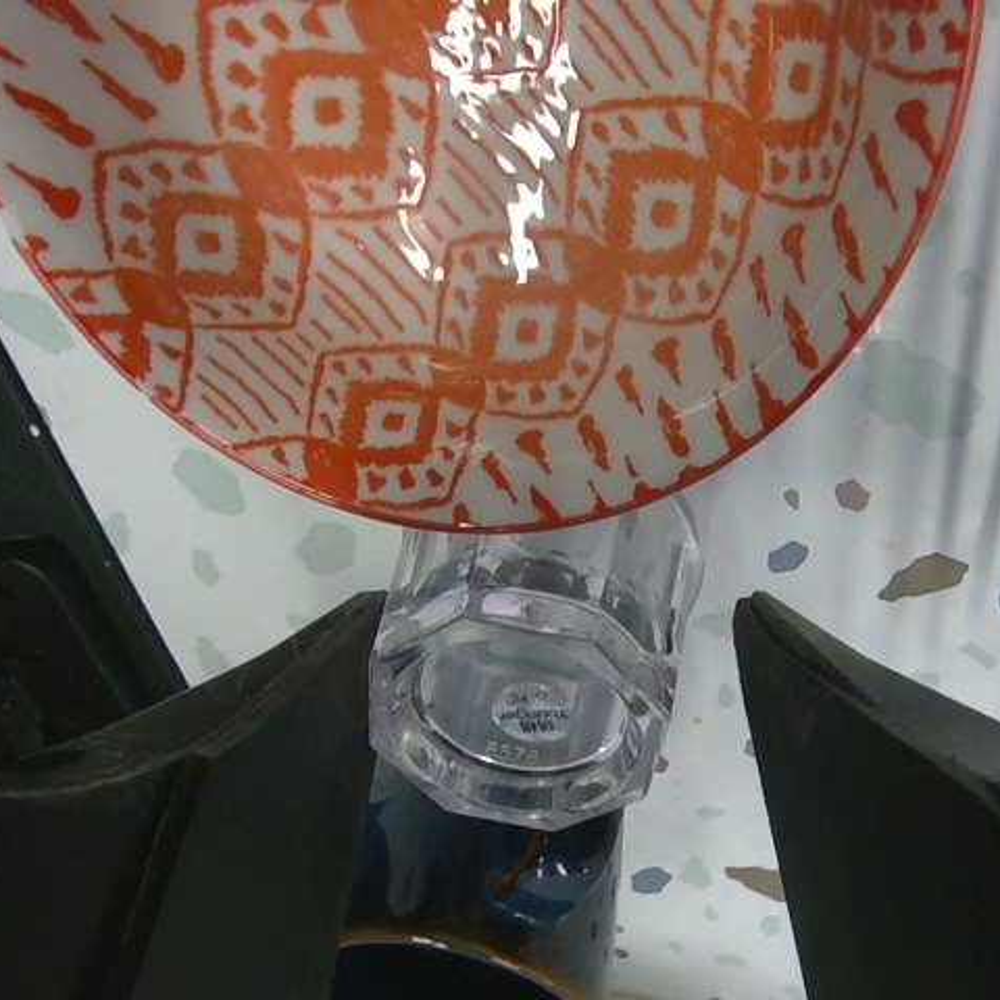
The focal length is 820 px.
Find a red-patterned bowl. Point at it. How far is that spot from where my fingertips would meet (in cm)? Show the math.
Where the fingertips would meet: pixel (561, 611), depth ≈ 14.9 cm
Red-patterned bowl: pixel (494, 265), depth ≈ 14.1 cm
Ahead = object depth − fingertip depth = 14.1 − 14.9 = -0.8 cm
Right of the fingertips ≈ -1.1 cm
Down from the fingertips ≈ -6.0 cm
Total distance = √(ahead² + right² + down²) = √((-0.8)² + (-1.1)² + (-6.0)²) = 6.2 cm
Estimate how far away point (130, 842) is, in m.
0.07
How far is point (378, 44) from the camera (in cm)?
12.9
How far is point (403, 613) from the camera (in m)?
0.13
